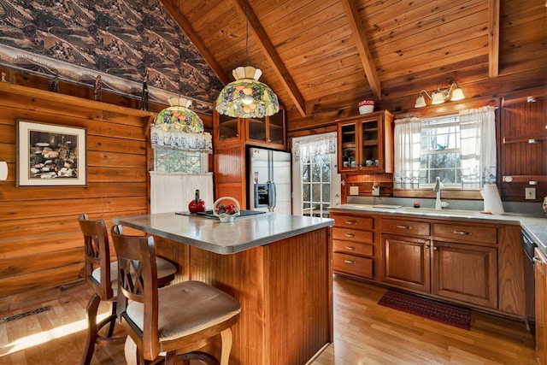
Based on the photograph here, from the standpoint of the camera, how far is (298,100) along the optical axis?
4.19 m

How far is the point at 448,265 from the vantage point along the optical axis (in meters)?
2.48

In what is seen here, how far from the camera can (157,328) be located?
1.08m

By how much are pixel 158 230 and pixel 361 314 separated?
1.93 metres

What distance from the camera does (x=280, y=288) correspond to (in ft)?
5.00

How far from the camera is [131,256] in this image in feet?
3.73

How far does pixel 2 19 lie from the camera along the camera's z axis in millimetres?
2500

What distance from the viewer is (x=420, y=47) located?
3.03 m

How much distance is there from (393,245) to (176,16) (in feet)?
13.9

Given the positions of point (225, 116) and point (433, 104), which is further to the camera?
point (225, 116)

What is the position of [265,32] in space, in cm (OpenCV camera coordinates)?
(-11, -203, 350)

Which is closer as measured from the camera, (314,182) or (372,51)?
(372,51)

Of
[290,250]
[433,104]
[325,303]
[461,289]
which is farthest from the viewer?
[433,104]

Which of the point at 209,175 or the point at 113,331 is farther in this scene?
the point at 209,175

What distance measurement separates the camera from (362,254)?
119 inches

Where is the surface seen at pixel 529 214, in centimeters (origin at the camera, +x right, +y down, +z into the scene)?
(248, 31, 250)

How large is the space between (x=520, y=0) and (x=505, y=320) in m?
2.92

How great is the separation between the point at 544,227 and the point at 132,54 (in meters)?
4.58

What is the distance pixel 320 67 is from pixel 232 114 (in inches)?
84.4

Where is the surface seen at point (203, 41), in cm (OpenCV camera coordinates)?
(-110, -222, 405)

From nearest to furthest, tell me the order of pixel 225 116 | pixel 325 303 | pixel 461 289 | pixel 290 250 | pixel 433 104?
pixel 290 250
pixel 325 303
pixel 461 289
pixel 433 104
pixel 225 116

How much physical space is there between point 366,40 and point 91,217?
12.8 ft

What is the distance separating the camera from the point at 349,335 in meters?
2.05
